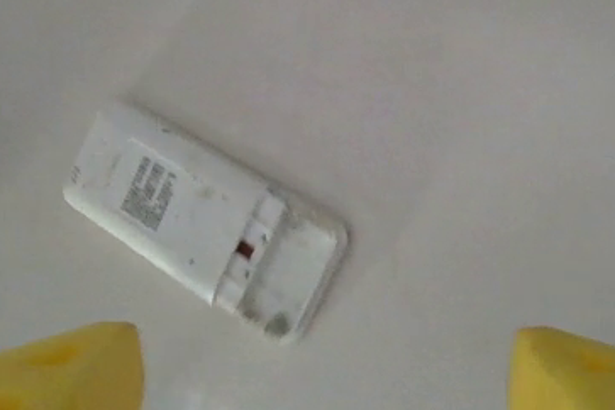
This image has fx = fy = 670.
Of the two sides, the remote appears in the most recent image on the left.
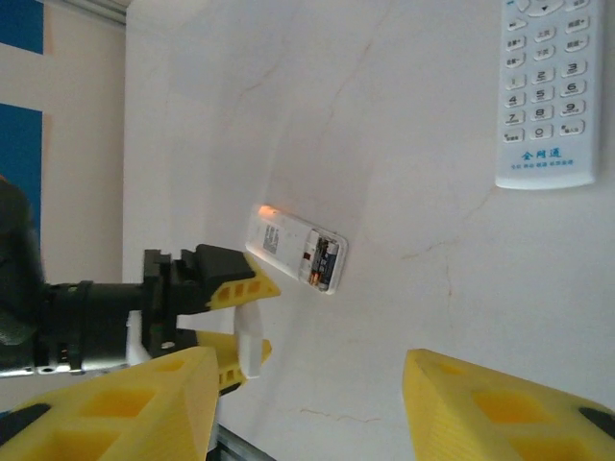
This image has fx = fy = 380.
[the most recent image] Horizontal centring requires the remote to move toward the left.
